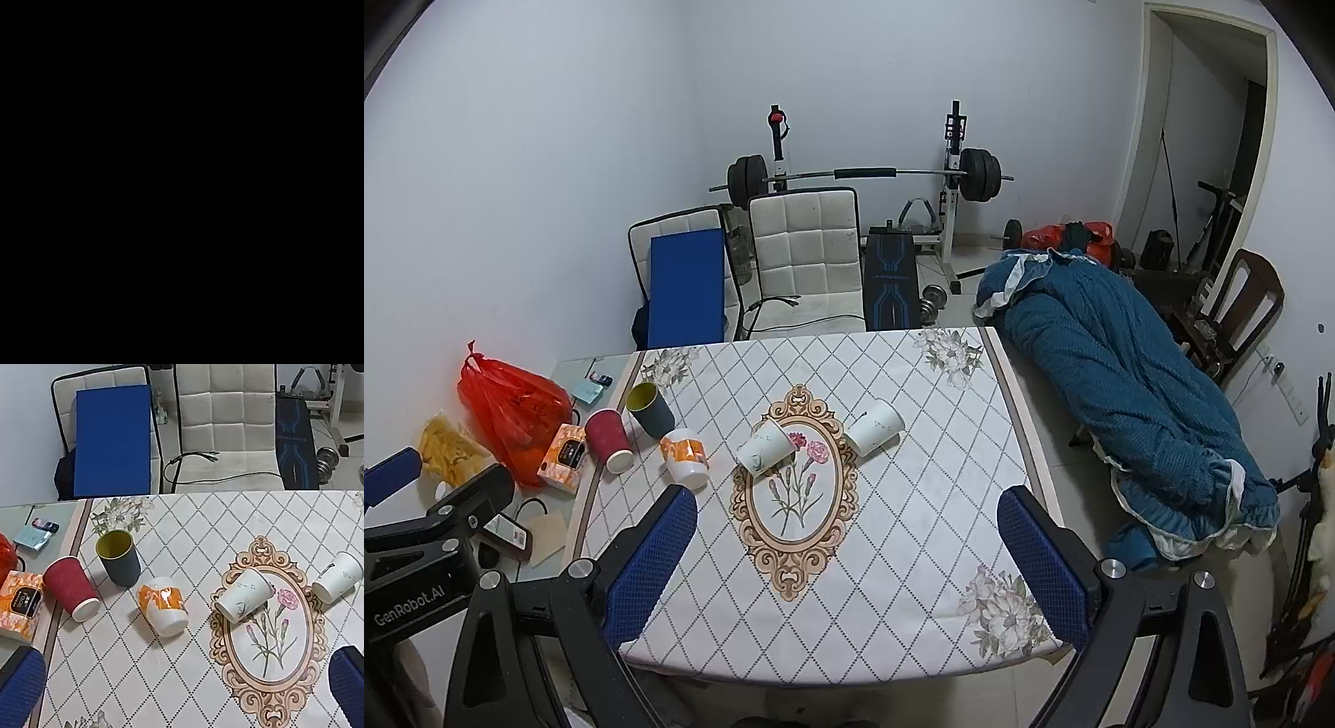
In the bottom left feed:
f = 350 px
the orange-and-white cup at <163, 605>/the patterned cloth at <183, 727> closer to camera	patterned cloth
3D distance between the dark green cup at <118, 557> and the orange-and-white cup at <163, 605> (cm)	12.3
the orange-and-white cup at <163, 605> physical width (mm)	75
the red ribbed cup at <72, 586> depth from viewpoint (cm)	63.9
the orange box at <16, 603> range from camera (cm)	64.0
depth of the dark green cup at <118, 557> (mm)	632
